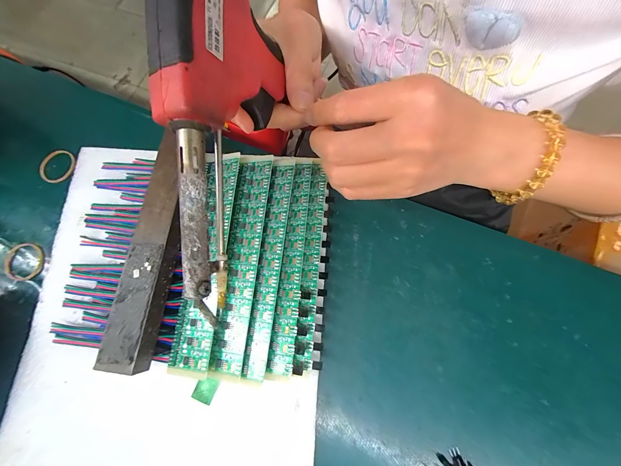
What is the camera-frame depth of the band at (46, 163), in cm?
25.0
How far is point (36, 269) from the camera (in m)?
0.23
